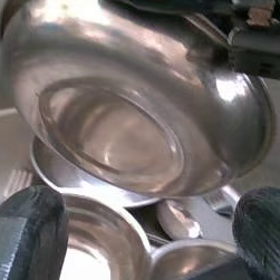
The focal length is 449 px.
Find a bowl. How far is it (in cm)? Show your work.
Position in the image: (131, 111)
Edge pixels: (1, 36), (266, 152)
Size in pixels = √((266 − 1)² + (152 − 36)²) = 289 px
Real size ≈ 16.3 cm
Distance from the camera = focal length × real size / size in pixels = 449 × 16.3 / 289 = 25.3 cm
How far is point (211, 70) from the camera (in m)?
0.209
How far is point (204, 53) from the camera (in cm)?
20.5
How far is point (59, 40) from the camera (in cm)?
22.6
